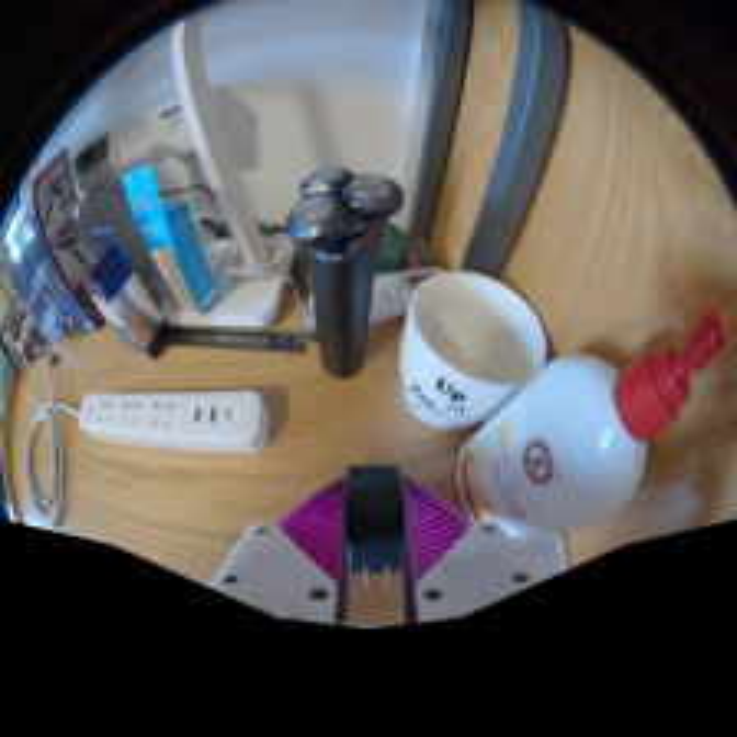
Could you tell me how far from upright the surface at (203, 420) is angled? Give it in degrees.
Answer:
roughly 88 deg
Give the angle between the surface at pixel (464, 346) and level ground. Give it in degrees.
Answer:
roughly 32 deg
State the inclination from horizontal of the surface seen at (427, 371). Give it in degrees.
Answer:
roughly 89 deg
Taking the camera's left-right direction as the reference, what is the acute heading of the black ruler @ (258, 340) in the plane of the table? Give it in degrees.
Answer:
roughly 3 deg
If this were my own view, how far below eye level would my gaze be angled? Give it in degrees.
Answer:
roughly 58 deg
